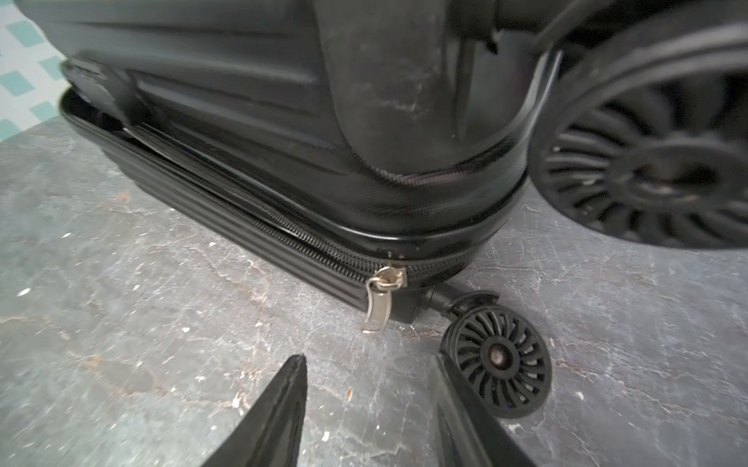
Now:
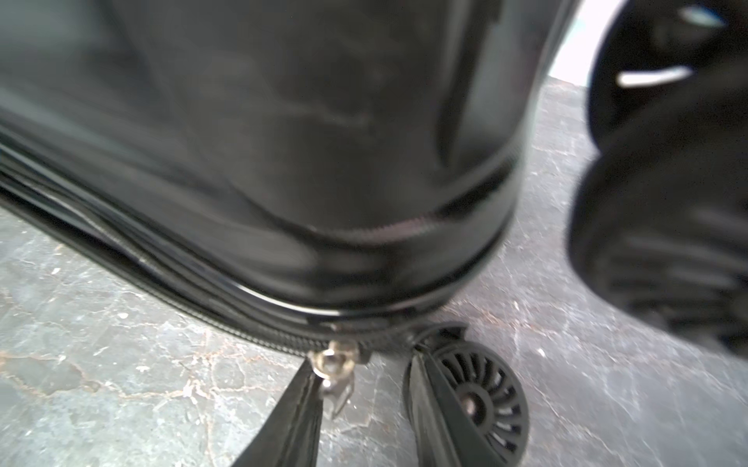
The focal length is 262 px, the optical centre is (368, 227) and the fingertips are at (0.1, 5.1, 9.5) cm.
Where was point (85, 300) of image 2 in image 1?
[157, 314]
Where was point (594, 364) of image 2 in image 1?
[642, 413]
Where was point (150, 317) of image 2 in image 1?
[207, 332]
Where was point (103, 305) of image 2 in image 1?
[171, 319]
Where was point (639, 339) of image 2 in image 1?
[699, 390]
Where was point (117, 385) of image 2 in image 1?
[180, 391]
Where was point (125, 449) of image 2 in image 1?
[185, 449]
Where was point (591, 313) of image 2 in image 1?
[639, 356]
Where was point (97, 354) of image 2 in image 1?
[165, 363]
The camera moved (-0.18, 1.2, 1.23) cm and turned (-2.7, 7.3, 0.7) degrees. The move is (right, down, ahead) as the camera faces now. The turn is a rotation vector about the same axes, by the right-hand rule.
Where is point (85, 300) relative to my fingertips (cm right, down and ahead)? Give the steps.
Match in image 1: (157, 314)
Lens distortion: small
With the camera's turn undone = (157, 314) rotated by (2.7, -7.3, -0.7) degrees = (101, 313)
Parallax in x = 101 - 85 = 16 px
Pixels from centre = 101 - 368 = -267 px
Depth = (focal length · move right - pixels from centre · move ahead) / parallax = (262 · (-0.18) - (-267) · 1.23) / 16 = (-47.16 - (-328.41)) / 16 = 281.25 / 16 = 17.6 cm
Right of the camera ≈ -19.0 cm
Down from the camera ≈ 4.6 cm
From the fingertips = (right, down, depth) - fingertips = (-19.0, 4.6, 17.6) - (0.1, 5.1, 9.5) = (-19.1, -0.5, 8.1) cm
Between the fingers? no
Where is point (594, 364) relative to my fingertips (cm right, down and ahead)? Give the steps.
Match in image 1: (642, 413)
Lens distortion: small
With the camera's turn undone = (642, 413) rotated by (2.7, -7.3, -0.7) degrees = (575, 373)
Parallax in x = 575 - 594 = -19 px
Pixels from centre = 575 - 368 = 207 px
Depth = (focal length · move right - pixels from centre · move ahead) / parallax = (262 · (-0.18) - 207 · 1.23) / (-19) = (-47.16 - 254.61) / (-19) = -301.77 / (-19) = 15.9 cm
Right of the camera ≈ 13.7 cm
Down from the camera ≈ 7.8 cm
From the fingertips = (right, down, depth) - fingertips = (13.7, 7.8, 15.9) - (0.1, 5.1, 9.5) = (13.6, 2.7, 6.4) cm
Between the fingers? no
